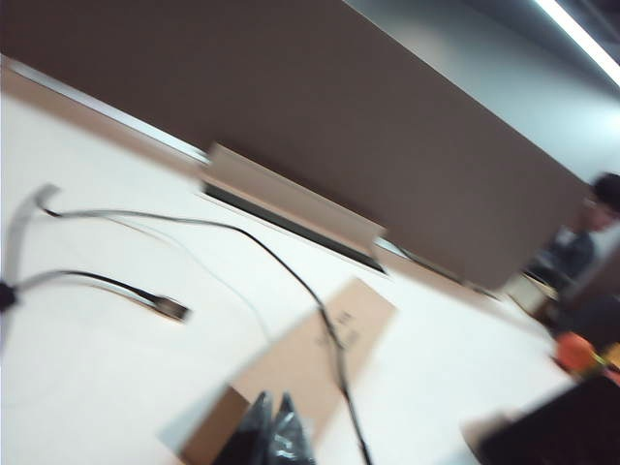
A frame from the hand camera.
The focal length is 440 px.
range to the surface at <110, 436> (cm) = 27
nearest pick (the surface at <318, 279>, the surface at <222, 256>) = surface at <222, 256>
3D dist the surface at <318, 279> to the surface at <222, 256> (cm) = 16
